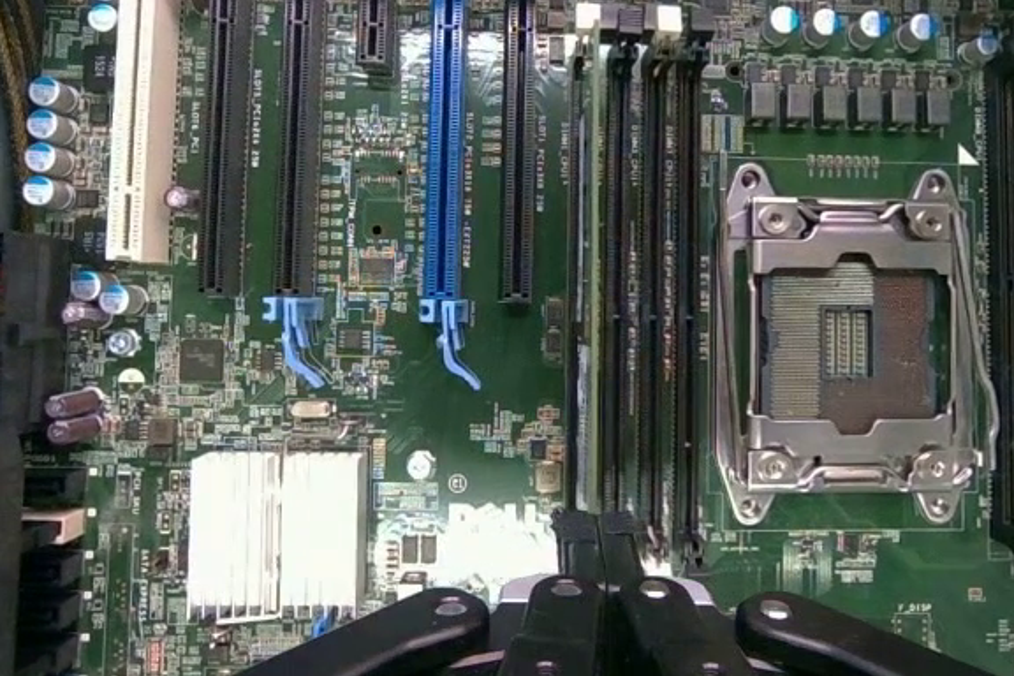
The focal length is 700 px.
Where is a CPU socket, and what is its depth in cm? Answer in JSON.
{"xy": [851, 382], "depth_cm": 19.9}
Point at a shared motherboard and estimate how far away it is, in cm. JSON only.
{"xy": [479, 192], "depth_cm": 20.0}
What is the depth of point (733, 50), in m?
0.21
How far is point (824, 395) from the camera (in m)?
0.20
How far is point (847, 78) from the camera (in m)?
0.21
